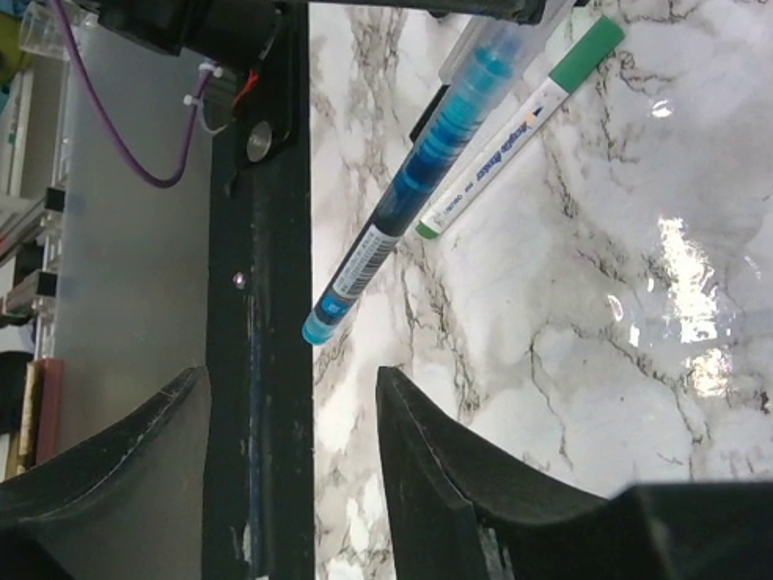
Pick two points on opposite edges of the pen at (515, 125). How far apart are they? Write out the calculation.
Real size ≈ 12.0 cm
Opposite edges: (418, 231), (611, 22)
Apparent size = √((611 - 418)² + (231 - 22)²) = 284 px
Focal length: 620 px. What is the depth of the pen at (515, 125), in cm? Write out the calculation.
Distance = focal length × real size / apparent size = 620 × 12.0 / 284 = 26.2 cm
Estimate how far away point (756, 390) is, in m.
0.198
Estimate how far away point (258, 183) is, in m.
0.449
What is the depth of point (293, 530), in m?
0.366
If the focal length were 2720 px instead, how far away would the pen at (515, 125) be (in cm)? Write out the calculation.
Distance = focal length × real size / apparent size = 2720 × 12.0 / 284 = 114.9 cm
